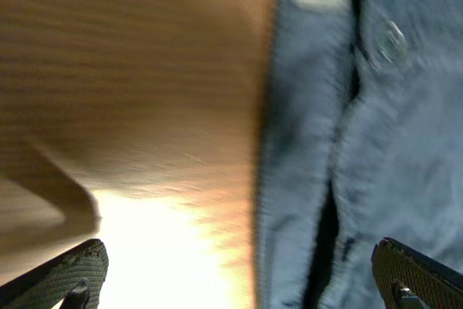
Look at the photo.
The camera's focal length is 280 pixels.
- the blue cloth near x=398, y=149 side relative to gripper (left/right): right
- approach-axis distance from the jaw tips to the blue cloth near x=398, y=149 (centimeters): 10
